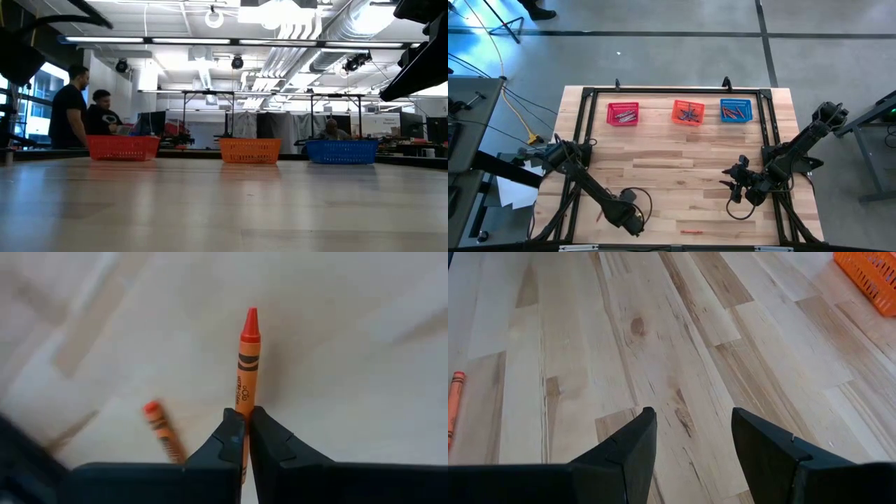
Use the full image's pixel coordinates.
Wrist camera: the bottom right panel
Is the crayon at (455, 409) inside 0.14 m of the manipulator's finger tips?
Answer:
No.
